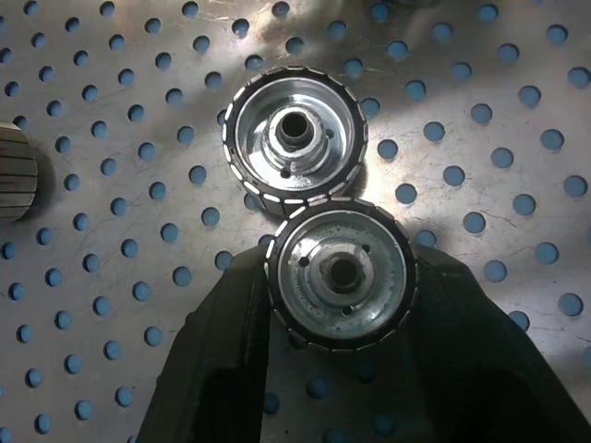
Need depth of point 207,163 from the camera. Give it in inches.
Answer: 4.6 inches
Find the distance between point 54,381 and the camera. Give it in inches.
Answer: 4.7 inches
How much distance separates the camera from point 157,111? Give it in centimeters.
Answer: 12.3 centimeters
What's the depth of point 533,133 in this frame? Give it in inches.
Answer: 4.0 inches
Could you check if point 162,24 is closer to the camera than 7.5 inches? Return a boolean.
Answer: true
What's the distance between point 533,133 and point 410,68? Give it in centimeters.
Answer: 4.0 centimeters
